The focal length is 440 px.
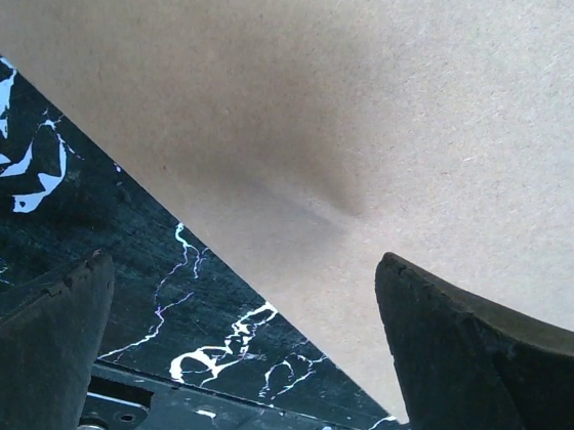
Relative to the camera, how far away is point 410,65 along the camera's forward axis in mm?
131

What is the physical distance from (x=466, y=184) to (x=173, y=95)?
4.19 inches

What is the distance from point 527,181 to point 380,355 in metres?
0.111

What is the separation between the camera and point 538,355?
71mm

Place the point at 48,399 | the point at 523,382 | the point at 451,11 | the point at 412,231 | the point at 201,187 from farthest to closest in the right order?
the point at 412,231 > the point at 201,187 > the point at 451,11 > the point at 48,399 > the point at 523,382

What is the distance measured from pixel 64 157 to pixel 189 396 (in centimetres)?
15.6

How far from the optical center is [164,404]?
23.9 cm

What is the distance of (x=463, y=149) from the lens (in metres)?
0.153

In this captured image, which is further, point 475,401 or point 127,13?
point 127,13

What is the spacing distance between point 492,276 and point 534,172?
5.5 cm

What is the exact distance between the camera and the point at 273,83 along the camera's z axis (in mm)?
129

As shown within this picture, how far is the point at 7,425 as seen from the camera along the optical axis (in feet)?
0.268

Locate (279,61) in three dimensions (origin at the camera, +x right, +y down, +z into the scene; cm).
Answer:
(-0.2, -4.3, 12.5)

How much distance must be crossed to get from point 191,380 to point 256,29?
17.7 centimetres

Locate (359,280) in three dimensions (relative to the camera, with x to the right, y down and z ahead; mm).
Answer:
(30, 27, 190)

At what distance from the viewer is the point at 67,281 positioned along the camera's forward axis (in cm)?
11.0

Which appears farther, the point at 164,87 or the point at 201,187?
the point at 201,187

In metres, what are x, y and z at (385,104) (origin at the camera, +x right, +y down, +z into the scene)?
(0.030, -0.034, 0.138)

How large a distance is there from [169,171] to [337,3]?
7.1 cm

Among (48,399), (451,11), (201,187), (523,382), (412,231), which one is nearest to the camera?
(523,382)

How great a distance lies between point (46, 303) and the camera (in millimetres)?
97

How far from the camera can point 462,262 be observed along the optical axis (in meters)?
0.191
